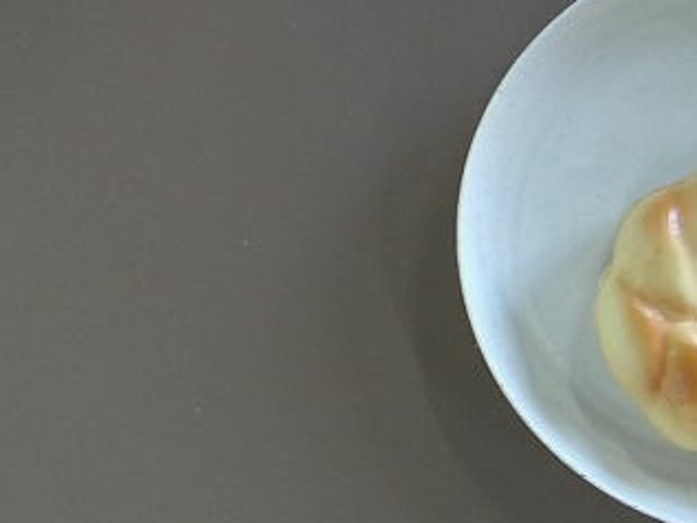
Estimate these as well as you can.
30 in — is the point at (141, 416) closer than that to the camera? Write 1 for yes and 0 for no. 1
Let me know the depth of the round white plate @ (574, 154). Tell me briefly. Close to 14.3 in.
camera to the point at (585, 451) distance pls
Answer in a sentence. It's about 13.9 in away.
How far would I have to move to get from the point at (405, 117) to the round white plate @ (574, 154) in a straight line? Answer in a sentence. I'd say 2.4 in.
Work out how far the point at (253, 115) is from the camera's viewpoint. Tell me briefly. Around 14.5 in.
